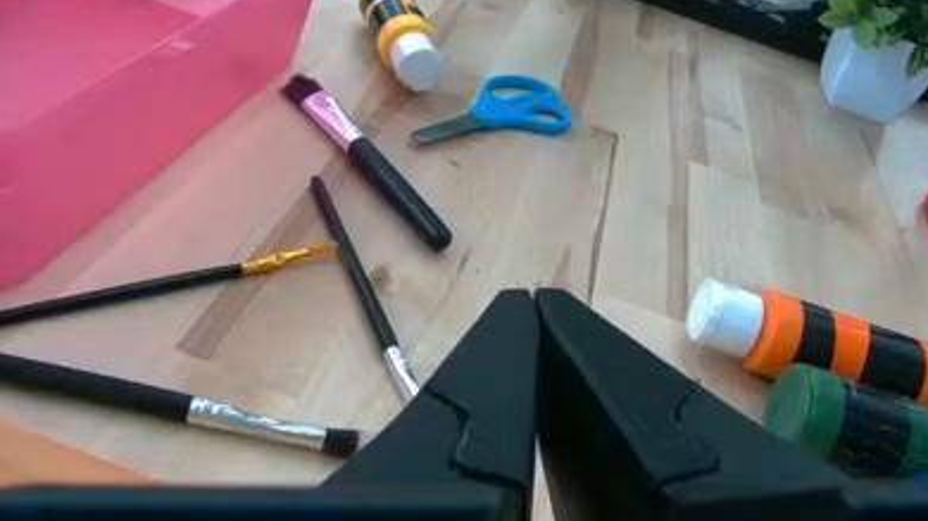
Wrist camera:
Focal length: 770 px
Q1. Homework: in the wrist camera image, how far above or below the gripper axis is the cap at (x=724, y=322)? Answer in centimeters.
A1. down by 10.0

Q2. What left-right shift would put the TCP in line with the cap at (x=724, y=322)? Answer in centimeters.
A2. right by 9.2

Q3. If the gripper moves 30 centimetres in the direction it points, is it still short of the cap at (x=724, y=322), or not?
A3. no

